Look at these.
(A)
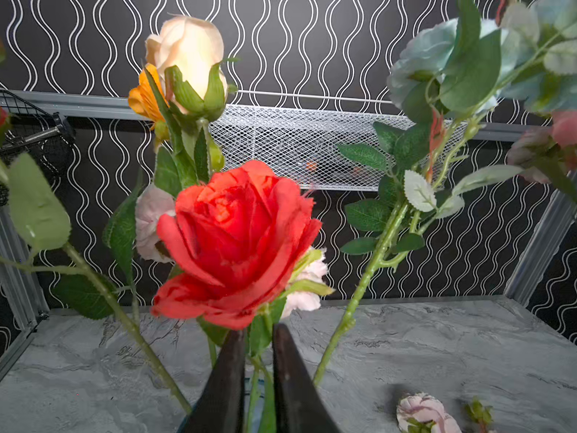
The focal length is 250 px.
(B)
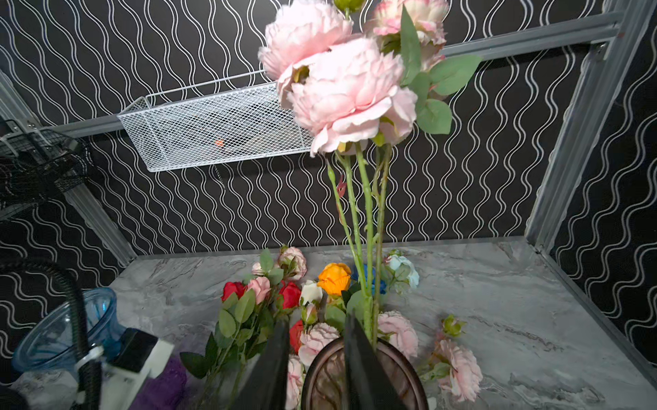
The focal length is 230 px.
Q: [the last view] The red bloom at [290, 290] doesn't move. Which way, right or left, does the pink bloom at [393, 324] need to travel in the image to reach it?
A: left
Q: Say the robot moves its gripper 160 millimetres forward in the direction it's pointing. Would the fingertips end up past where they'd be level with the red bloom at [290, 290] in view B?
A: no
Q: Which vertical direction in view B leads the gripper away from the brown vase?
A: up
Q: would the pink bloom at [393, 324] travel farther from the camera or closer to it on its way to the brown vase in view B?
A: closer
